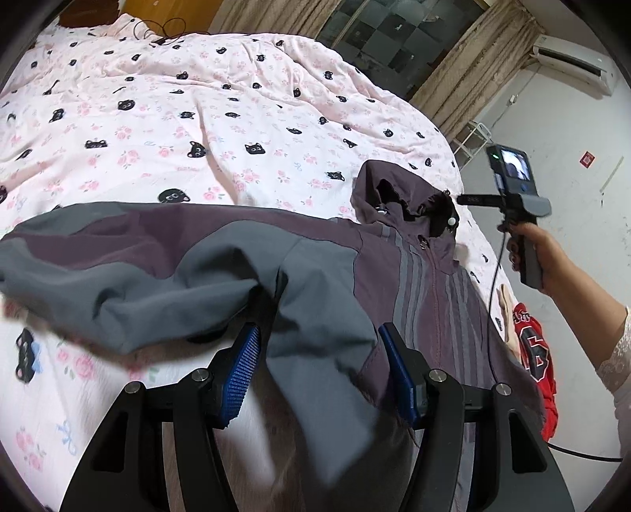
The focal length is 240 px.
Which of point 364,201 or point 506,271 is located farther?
point 506,271

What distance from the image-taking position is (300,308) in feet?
0.340

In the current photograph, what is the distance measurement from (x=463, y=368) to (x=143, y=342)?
10.53 inches

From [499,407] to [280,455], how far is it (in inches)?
4.39

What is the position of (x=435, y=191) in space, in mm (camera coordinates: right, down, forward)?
(217, -135, 386)

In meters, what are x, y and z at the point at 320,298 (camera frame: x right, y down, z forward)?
(0.002, 0.014, 0.106)

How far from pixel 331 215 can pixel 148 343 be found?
24.6 cm

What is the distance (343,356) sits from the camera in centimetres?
10.1

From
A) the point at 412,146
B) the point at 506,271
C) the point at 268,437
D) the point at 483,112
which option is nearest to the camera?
the point at 268,437

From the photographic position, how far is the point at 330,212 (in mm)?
295

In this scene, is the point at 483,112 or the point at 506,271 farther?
the point at 483,112

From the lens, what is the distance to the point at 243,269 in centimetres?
10.6

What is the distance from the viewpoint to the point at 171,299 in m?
0.088

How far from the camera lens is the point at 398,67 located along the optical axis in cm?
138.8

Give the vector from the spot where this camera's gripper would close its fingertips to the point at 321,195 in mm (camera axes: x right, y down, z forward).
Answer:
(8, -127, 178)

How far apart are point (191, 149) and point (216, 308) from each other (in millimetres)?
246

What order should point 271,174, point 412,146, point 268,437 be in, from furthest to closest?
point 412,146, point 271,174, point 268,437

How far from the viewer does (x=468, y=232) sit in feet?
1.861

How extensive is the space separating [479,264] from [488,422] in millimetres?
552

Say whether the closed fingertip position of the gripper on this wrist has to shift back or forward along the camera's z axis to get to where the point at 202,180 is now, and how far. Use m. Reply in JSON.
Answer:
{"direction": "forward", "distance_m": 0.089}

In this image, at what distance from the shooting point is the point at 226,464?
0.087 m

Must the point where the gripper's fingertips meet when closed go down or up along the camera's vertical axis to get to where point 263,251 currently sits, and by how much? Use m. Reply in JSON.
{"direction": "up", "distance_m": 0.041}

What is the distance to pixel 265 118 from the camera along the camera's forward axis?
40.3 centimetres

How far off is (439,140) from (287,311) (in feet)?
2.926

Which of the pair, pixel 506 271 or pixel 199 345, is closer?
pixel 199 345

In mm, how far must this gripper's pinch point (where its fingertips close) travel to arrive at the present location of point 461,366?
181

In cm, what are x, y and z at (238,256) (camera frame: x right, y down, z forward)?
(-3.5, -0.4, 10.4)
